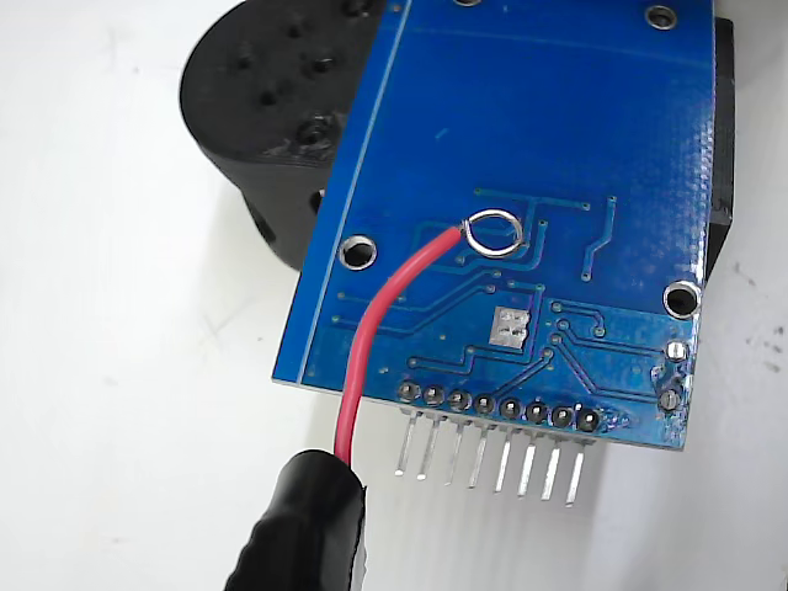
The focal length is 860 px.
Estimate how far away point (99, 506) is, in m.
0.258
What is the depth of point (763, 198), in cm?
25.8
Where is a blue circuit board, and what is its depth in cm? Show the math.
Location: (562, 113)
Edge pixels: (332, 171), (707, 227)
Size in pixels = √((707 − 332)² + (227 − 171)²) = 379 px
Real size ≈ 8.8 cm
Depth = focal length × real size / size in pixels = 860 × 8.8 / 379 = 20.0 cm
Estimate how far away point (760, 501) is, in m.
0.219
